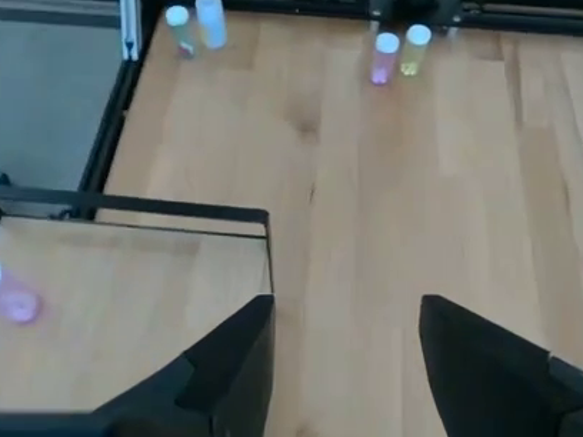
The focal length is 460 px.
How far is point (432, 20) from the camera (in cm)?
61.4
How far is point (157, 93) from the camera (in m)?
0.58
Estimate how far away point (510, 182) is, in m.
0.53
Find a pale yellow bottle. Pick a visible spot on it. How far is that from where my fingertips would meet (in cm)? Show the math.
Where the fingertips would meet: pixel (341, 314), depth ≈ 10.9 cm
Pale yellow bottle: pixel (417, 33), depth ≈ 54.6 cm
Ahead = object depth - fingertip depth = 54.6 - 10.9 = 43.7 cm
Right of the fingertips ≈ 13.5 cm
Down from the fingertips ≈ -26.2 cm
Straight-line distance = √(ahead² + right² + down²) = √(43.7² + 13.5² + (-26.2)²) = 52.7 cm
